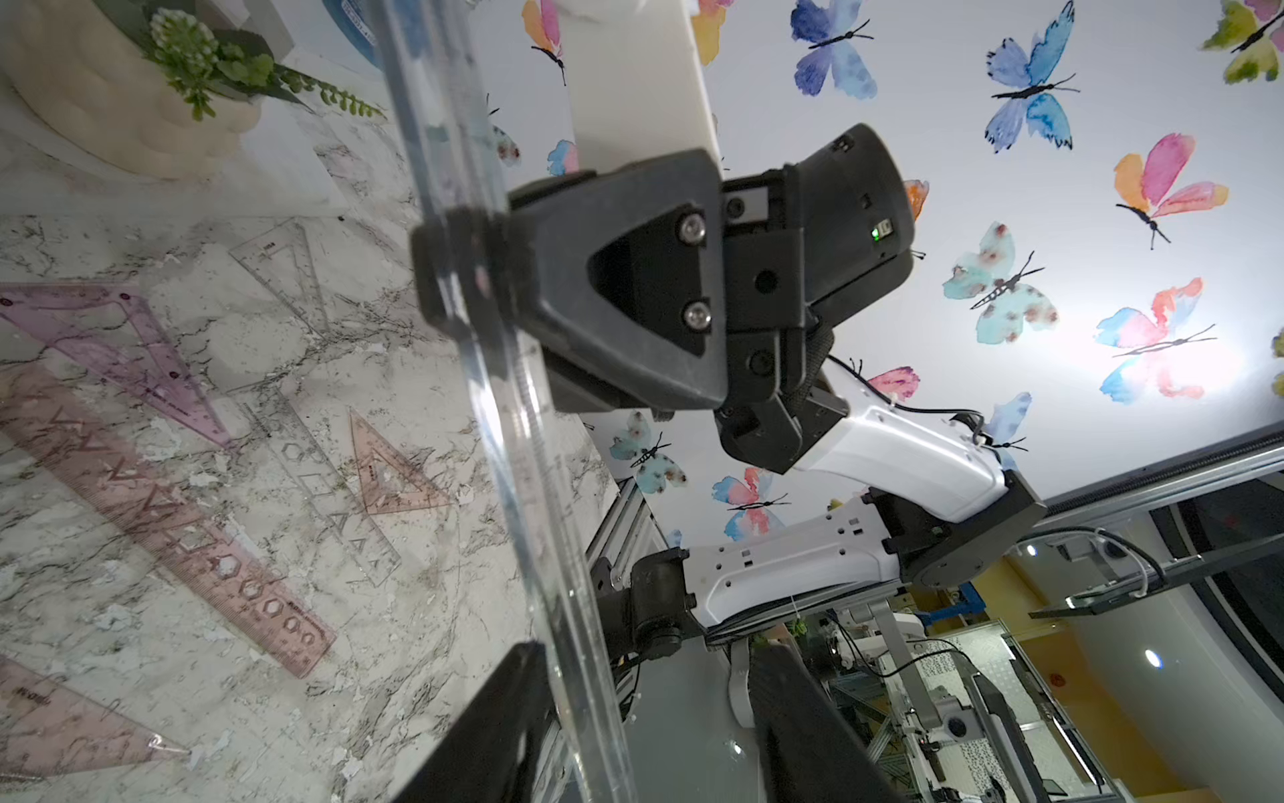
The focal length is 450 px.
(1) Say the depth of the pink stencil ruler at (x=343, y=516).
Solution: Looks like 33.6 centimetres.
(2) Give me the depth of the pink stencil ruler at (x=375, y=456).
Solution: The camera is 38.0 centimetres from the pink stencil ruler at (x=375, y=456).
